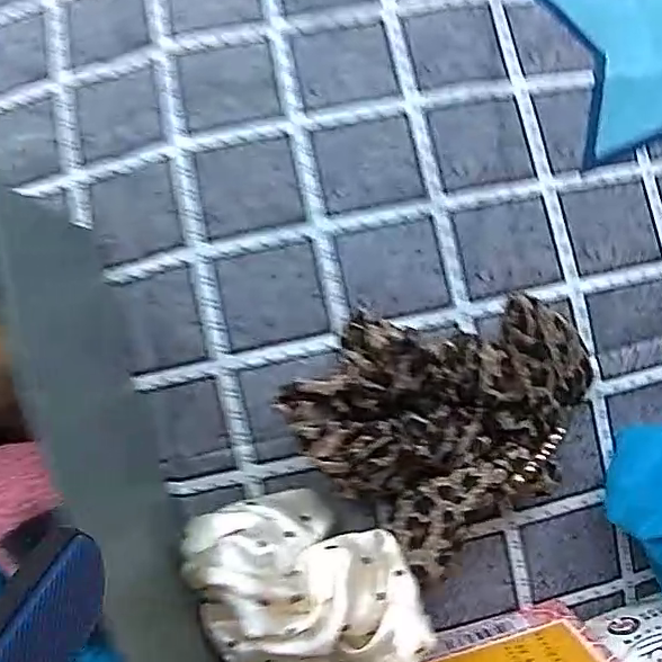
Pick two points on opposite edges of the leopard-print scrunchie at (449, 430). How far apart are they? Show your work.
Real size ≈ 9.4 cm
Opposite edges: (347, 496), (552, 309)
Size in the image = √((552 − 347)² + (496 − 309)²) = 277 px
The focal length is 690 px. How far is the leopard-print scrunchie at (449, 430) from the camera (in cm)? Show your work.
Depth = focal length × real size ÷ size in the image = 690 × 9.4 ÷ 277 = 23.4 cm
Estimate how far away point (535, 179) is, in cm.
24.7
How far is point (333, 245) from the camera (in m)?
0.239
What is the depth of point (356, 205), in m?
0.240
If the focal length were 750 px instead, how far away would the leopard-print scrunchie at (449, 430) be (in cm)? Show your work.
Depth = focal length × real size ÷ size in the image = 750 × 9.4 ÷ 277 = 25.5 cm
